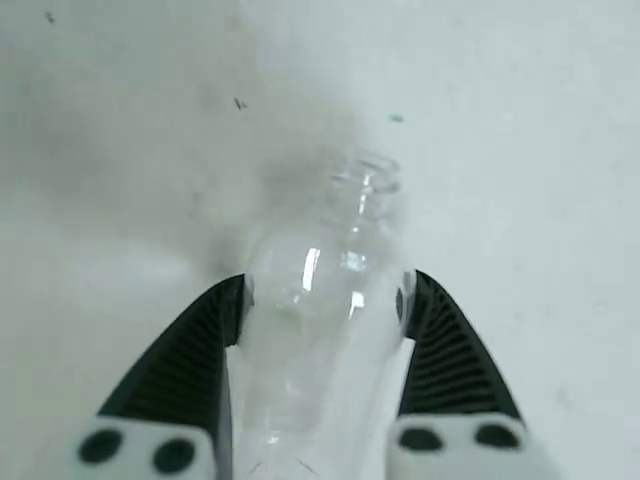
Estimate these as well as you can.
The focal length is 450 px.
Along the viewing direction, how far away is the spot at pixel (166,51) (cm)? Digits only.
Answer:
11.5
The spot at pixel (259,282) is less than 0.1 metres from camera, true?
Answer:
No
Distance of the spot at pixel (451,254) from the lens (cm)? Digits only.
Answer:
14.3
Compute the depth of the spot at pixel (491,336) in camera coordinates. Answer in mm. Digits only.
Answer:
157
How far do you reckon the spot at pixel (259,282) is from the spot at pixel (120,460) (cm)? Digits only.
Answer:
6.8
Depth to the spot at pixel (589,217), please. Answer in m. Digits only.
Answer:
0.142
